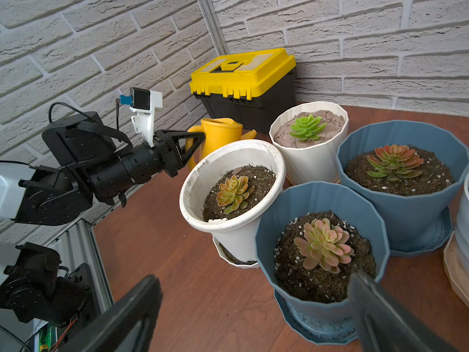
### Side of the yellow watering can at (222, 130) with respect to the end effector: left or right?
Left.

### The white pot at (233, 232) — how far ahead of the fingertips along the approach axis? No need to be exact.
139 millimetres.

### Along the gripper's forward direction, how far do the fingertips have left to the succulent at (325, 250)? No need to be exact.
98 millimetres.

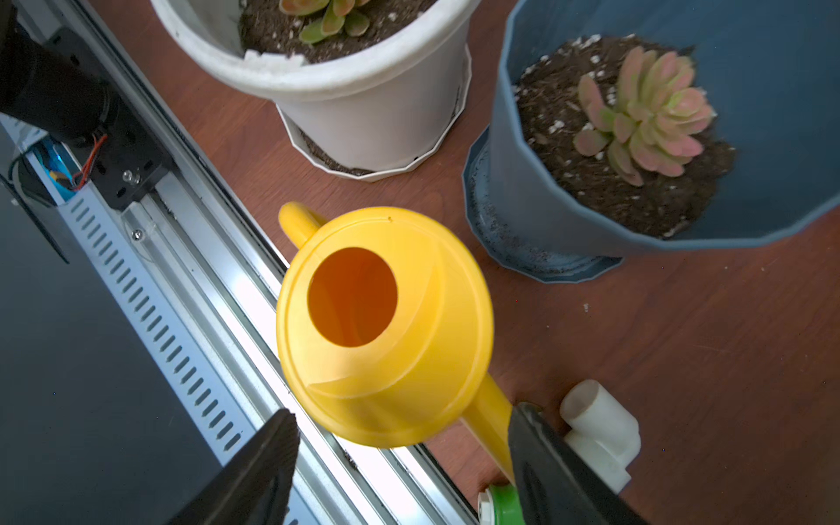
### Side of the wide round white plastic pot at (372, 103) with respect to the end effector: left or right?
Left.

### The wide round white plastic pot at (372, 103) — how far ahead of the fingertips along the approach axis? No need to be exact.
100 millimetres.

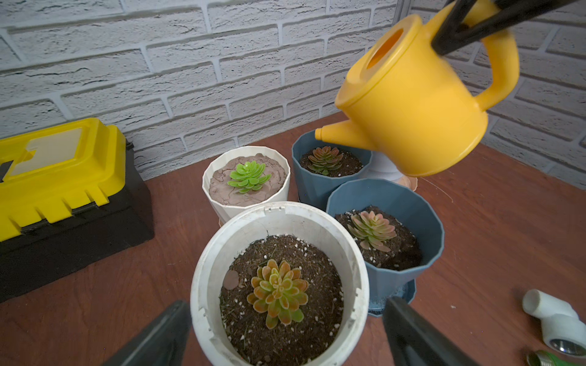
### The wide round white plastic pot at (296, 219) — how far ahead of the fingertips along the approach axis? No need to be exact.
154 millimetres.

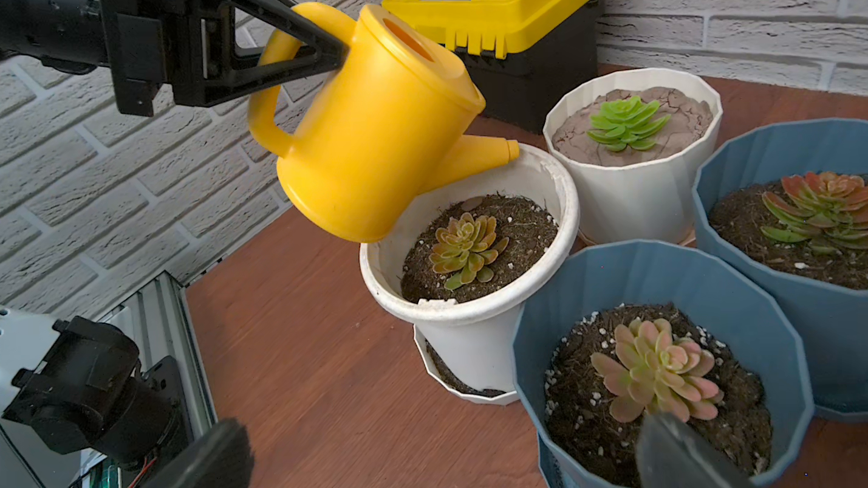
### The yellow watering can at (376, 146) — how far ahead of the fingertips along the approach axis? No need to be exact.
175 millimetres.

